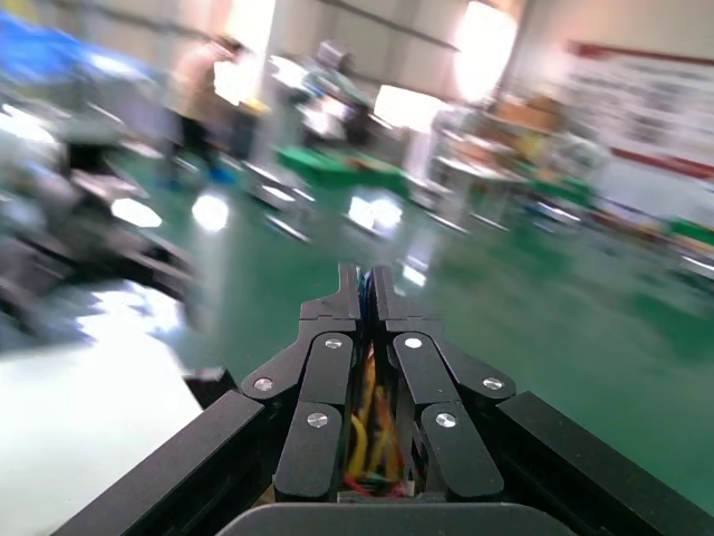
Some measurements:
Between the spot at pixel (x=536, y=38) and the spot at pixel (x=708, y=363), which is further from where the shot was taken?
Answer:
spot at pixel (x=536, y=38)
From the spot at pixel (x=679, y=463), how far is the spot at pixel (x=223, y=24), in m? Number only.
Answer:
5.23
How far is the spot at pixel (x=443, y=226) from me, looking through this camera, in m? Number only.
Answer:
5.70
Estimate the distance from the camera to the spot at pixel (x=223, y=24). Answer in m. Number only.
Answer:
4.96
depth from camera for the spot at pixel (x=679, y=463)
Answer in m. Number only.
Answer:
2.55
